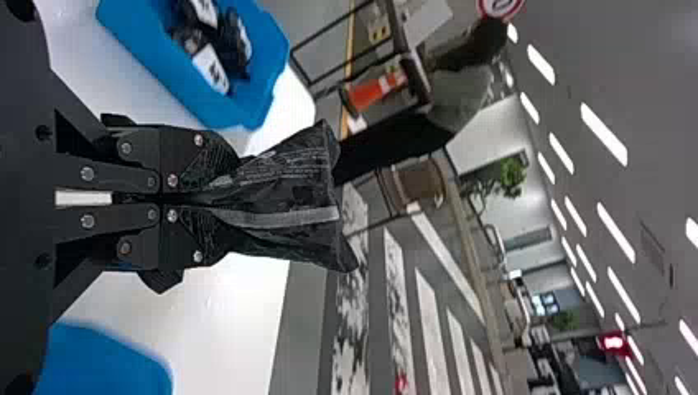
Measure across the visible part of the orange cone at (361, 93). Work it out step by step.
Real size ≈ 51.6 cm
Endpoints: (344, 106), (393, 72)
Apparent size = √((393 - 344)² + (106 - 72)²) = 60 px
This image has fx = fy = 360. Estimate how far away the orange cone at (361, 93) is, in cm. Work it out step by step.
Depth = focal length · real size / apparent size = 360 · 51.6 / 60 = 309.6 cm
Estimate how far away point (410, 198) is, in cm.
269.1
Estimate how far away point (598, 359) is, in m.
5.374
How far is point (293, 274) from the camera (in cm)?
190.1
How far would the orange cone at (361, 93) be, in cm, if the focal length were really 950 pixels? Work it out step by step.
Depth = focal length · real size / apparent size = 950 · 51.6 / 60 = 817.0 cm
